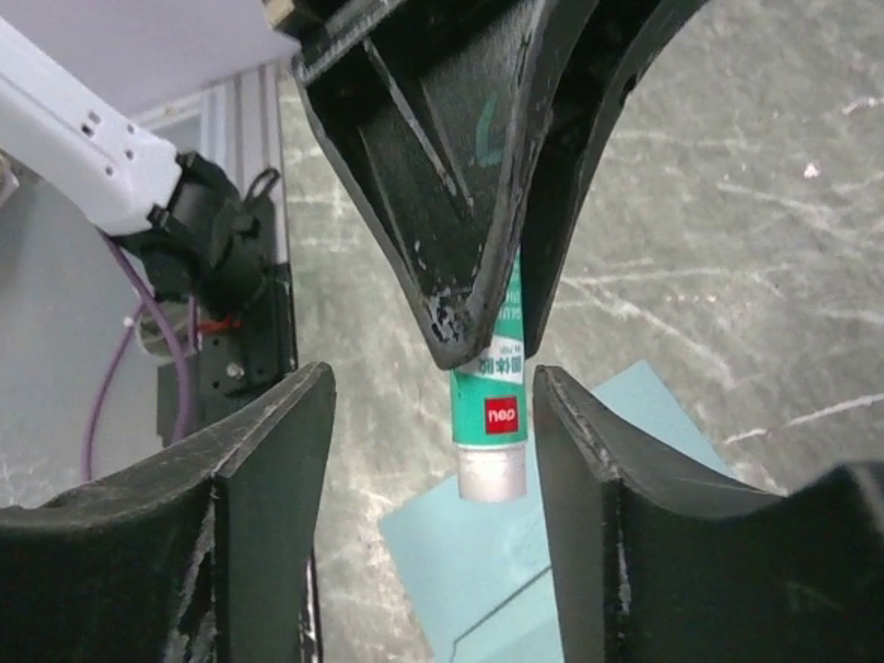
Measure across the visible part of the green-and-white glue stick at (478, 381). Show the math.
Actual size ≈ 1.8 cm
Edges: (450, 383), (523, 380)
Apparent size = √((523 - 450)² + (383 - 380)²) = 73 px
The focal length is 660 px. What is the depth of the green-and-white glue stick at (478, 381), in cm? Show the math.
Distance from the camera = focal length · actual size / apparent size = 660 · 1.8 / 73 = 16.3 cm
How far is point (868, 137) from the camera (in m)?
0.507
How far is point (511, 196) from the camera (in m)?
0.148
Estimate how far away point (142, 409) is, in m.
0.551
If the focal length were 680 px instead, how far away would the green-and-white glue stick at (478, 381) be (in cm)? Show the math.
Distance from the camera = focal length · actual size / apparent size = 680 · 1.8 / 73 = 16.8 cm
